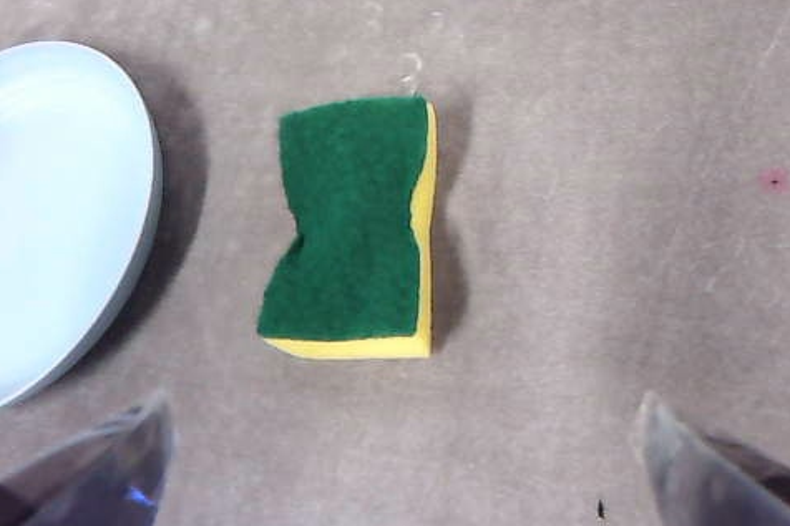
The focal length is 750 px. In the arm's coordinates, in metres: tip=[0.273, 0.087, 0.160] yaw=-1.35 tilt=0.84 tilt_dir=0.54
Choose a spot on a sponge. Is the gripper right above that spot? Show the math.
Sponge: pixel (351, 228)
Where the gripper would land: (541, 509)
Error right in the image ~ -0.061 m
Error up in the image ~ 0.100 m
Image right, in the arm's axes = (cos(yaw), sin(yaw)) = (cos(-1.35), sin(-1.35)) = (0.219, -0.976)
Image up, in the arm's axes = (-sin(yaw), cos(yaw)) = (0.976, 0.219)
Move = error right * image right + error up * image up = -0.061 * (0.219, -0.976) + 0.100 * (0.976, 0.219) = (0.084, 0.081) m
Target = tip + move = (0.273, 0.087) + (0.084, 0.081) = (0.357, 0.168) m
Distance to move = sqrt(0.084**2 + 0.081**2) = 0.117 m
Lined up (within 0.02 m)? 0.117 >= 0.02, so no
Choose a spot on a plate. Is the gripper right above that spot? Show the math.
Plate: pixel (7, 224)
Where the gripper would land: (541, 509)
Error right in the image ~ -0.267 m
Error up in the image ~ 0.146 m
Image right, in the arm's axes = (cos(yaw), sin(yaw)) = (cos(-1.35), sin(-1.35)) = (0.219, -0.976)
Image up, in the arm's axes = (-sin(yaw), cos(yaw)) = (0.976, 0.219)
Move = error right * image right + error up * image up = -0.267 * (0.219, -0.976) + 0.146 * (0.976, 0.219) = (0.084, 0.293) m
Target = tip + move = (0.273, 0.087) + (0.084, 0.293) = (0.357, 0.380) m
Distance to move = sqrt(0.084**2 + 0.293**2) = 0.305 m
Lined up (within 0.02 m)? 0.305 >= 0.02, so no
